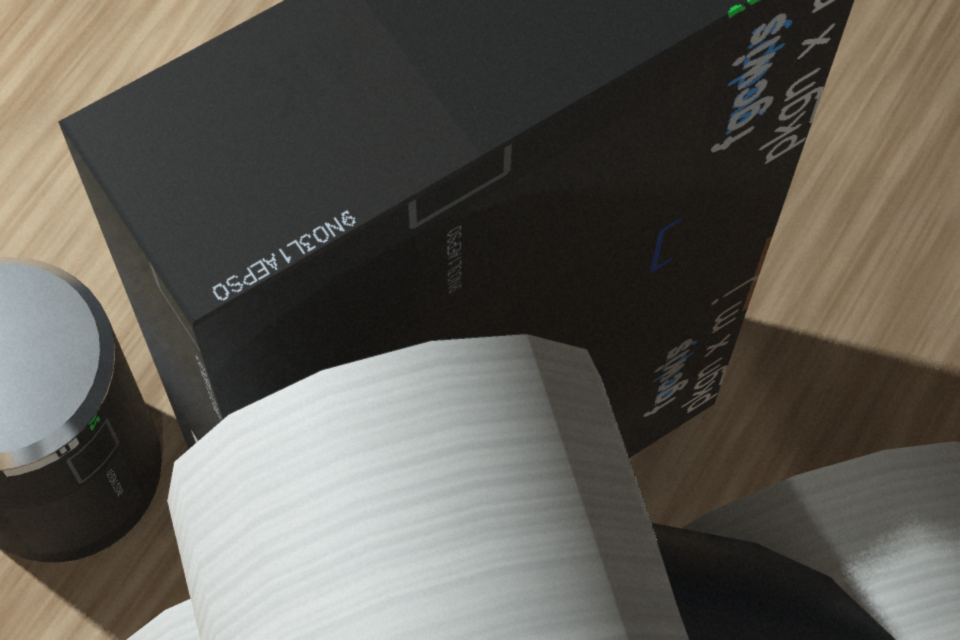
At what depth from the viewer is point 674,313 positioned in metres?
0.573

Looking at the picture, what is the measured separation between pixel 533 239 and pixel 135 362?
0.291m

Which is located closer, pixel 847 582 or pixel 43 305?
pixel 847 582

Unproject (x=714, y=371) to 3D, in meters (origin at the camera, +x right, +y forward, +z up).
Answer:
(0.084, 0.658, -0.018)

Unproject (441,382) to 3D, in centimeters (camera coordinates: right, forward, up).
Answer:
(-0.8, 38.1, -1.3)

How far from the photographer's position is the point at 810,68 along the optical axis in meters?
0.469

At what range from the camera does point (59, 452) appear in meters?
0.579

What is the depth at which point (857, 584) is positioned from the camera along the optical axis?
0.441m

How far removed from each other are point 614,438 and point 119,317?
0.350 m

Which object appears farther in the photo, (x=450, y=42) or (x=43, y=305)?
(x=43, y=305)

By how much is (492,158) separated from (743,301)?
22.5 cm

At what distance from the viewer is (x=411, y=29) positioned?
411 mm

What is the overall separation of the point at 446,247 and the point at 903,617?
0.140 metres

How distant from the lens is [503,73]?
1.333 feet

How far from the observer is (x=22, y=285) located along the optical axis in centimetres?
59.5

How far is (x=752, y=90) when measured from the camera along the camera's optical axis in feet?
1.503

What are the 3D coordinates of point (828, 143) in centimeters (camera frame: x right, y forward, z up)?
(14.1, 74.5, 7.1)

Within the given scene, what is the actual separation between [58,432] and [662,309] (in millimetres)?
192

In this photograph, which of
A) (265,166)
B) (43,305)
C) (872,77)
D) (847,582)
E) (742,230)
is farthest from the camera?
(872,77)

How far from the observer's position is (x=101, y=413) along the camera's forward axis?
58.6 cm

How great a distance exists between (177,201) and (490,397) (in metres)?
0.079

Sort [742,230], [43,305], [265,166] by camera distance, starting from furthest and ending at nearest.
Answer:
[43,305], [742,230], [265,166]

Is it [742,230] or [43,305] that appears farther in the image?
[43,305]
